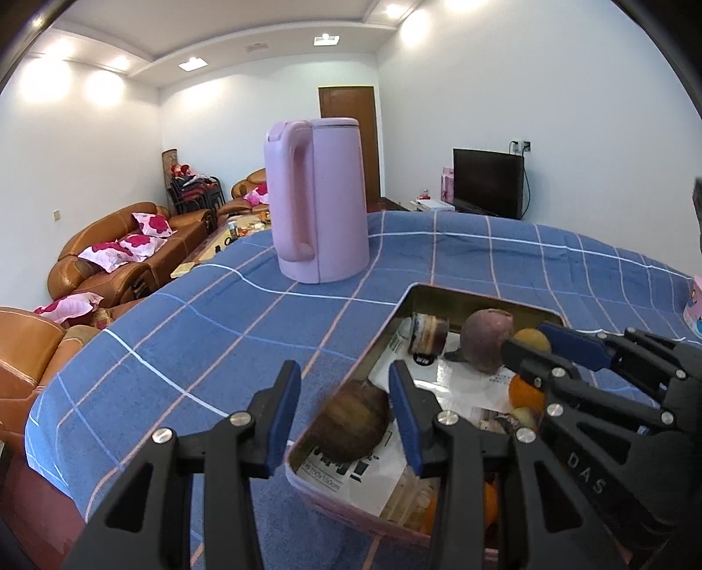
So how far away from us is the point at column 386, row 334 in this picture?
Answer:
8.0 in
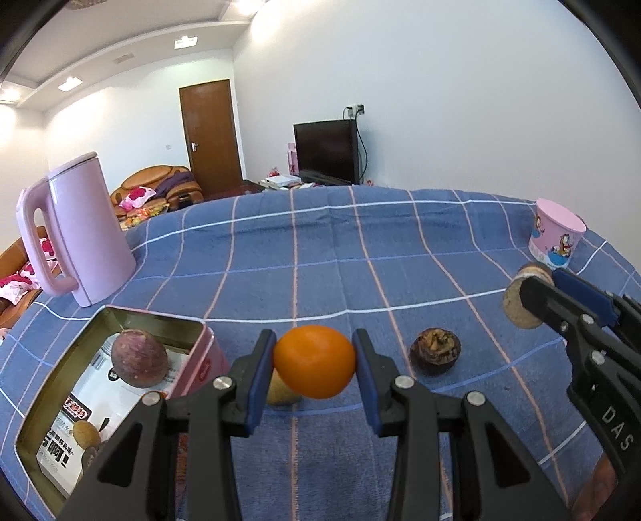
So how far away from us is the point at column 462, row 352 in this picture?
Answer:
6.6 in
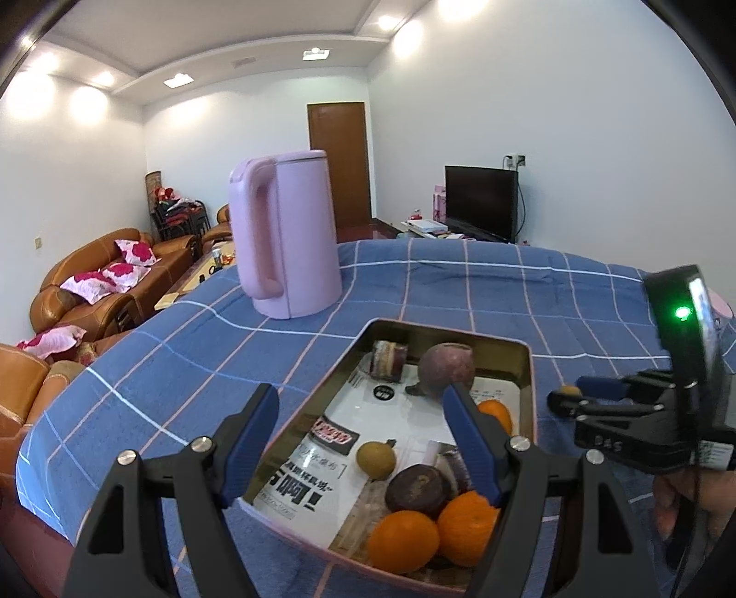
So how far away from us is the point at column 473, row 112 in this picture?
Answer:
61.3 in
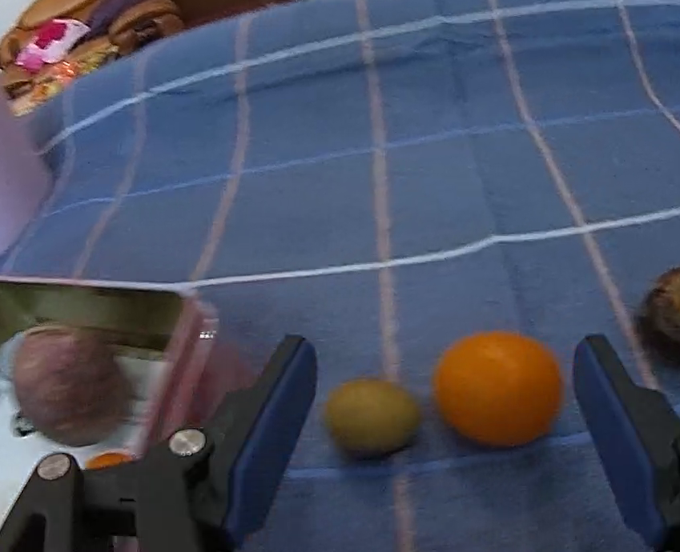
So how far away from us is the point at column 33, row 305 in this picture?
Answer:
8.0 in
